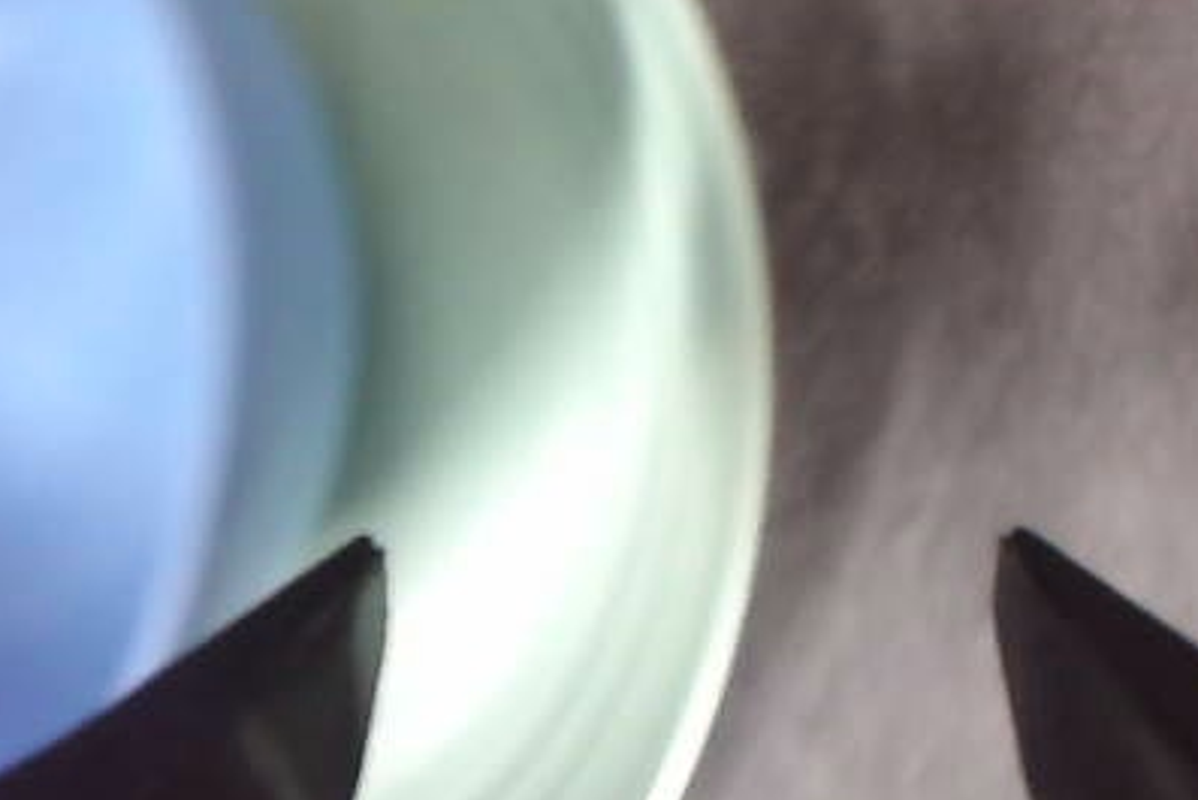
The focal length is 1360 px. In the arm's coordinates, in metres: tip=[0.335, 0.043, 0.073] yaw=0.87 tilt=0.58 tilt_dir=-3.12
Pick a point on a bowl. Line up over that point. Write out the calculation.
Bowl: pixel (28, 258)
Where the gripper would land: (835, 518)
Error right in the picture ≈ -0.120 m
Error up in the picture ≈ 0.031 m
Picture right, in the arm's axes = (cos(yaw), sin(yaw)) = (cos(0.87), sin(0.87)) = (0.645, 0.764)
Picture up, in the arm's axes = (-sin(yaw), cos(yaw)) = (-0.764, 0.645)
Move = error right × picture right + error up × picture up = -0.120 × (0.645, 0.764) + 0.031 × (-0.764, 0.645) = (-0.101, -0.072) m
New position = tip + move = (0.335, 0.043) + (-0.101, -0.072) = (0.234, -0.029) m
Length of the move = √((-0.101)² + (-0.072)²) = 0.124 m
Already lined up (within 0.02 m)? 0.124 ≥ 0.02, so no
